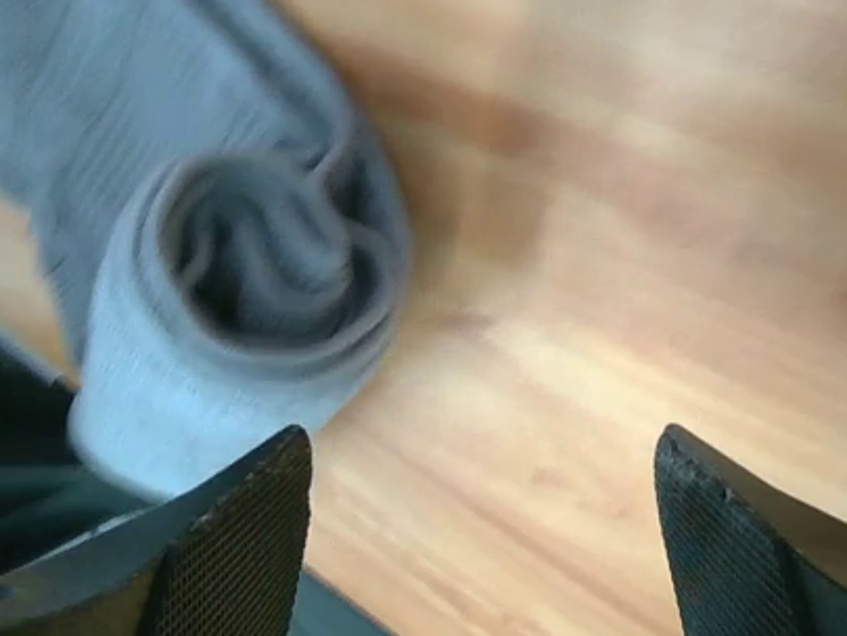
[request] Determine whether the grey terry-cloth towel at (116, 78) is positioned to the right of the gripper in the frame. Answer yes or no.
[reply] no
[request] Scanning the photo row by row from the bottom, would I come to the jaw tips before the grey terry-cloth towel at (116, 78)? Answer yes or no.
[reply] yes
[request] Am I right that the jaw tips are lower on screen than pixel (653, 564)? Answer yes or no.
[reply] no
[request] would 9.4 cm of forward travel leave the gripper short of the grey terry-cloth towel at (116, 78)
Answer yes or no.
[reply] yes
